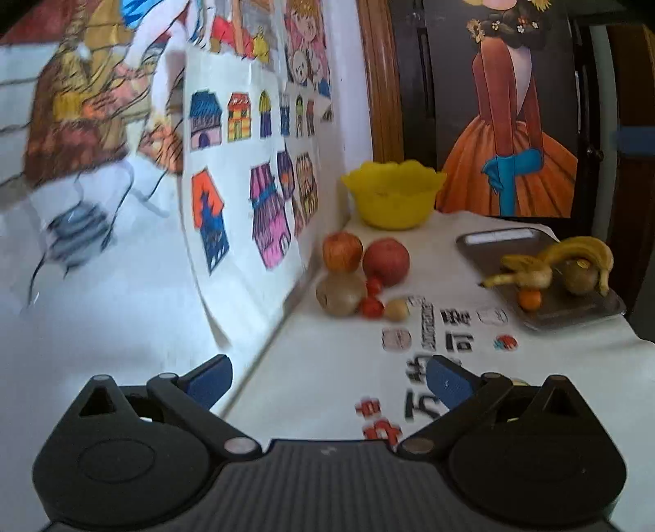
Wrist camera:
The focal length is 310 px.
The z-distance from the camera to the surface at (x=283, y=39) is 12.4 inches.
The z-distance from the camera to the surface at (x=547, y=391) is 2.8 inches.
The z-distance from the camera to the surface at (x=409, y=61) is 28.0 inches.
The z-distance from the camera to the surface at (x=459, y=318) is 13.6 inches.
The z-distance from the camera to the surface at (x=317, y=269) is 18.9 inches.
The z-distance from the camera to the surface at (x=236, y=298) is 10.3 inches.
